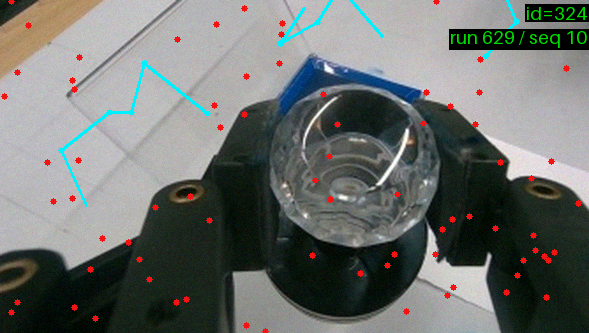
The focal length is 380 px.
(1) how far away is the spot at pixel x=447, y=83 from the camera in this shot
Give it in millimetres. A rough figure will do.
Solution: 265
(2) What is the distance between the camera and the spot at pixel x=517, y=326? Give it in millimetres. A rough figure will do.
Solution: 67
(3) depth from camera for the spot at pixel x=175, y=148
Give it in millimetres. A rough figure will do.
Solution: 262
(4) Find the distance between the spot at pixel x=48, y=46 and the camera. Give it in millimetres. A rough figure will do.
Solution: 339
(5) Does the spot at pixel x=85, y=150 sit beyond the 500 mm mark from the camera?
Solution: no
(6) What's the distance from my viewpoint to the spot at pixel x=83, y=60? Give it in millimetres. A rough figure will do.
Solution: 323
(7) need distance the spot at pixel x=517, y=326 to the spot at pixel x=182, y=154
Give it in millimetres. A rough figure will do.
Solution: 226
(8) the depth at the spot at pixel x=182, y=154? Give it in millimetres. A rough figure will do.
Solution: 259
